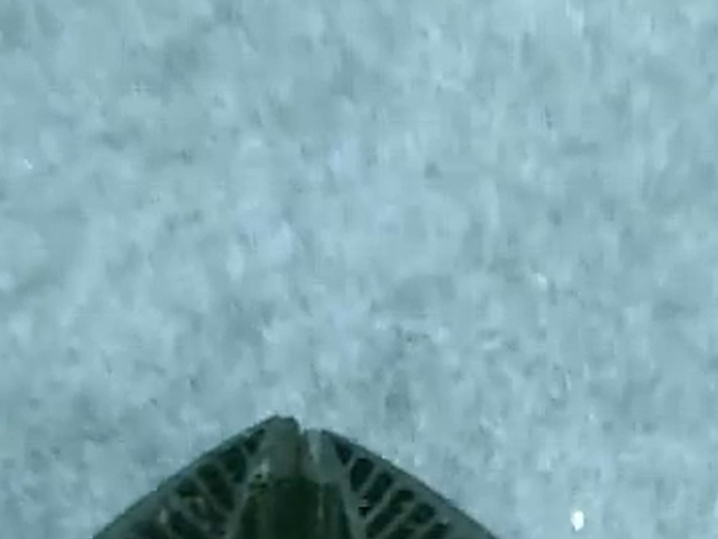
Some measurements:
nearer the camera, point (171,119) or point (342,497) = point (342,497)
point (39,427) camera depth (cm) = 15.9
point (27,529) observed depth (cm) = 15.9
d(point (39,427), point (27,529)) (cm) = 1.8
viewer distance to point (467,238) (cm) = 16.1
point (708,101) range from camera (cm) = 16.6
